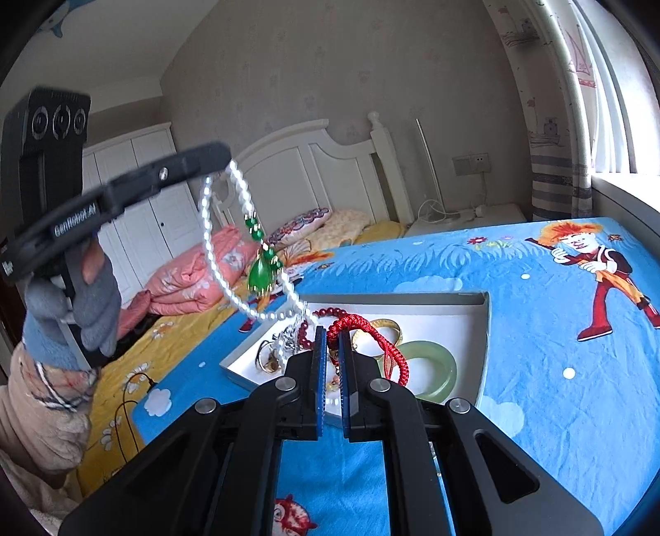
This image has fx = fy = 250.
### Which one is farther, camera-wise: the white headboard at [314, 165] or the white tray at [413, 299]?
the white headboard

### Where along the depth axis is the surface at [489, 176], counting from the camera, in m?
0.933 m

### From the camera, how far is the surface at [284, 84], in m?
1.197 m

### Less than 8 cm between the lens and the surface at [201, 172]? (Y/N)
N

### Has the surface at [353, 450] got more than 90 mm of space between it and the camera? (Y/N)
Y

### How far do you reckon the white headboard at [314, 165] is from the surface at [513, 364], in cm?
137.2 cm

